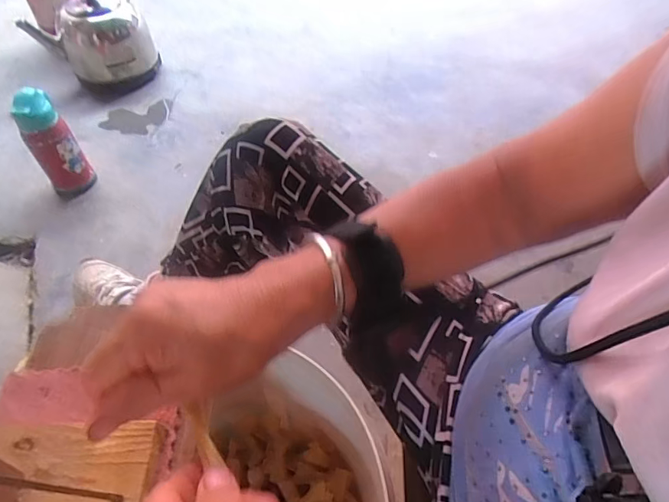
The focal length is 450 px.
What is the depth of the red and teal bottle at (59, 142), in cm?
86.9
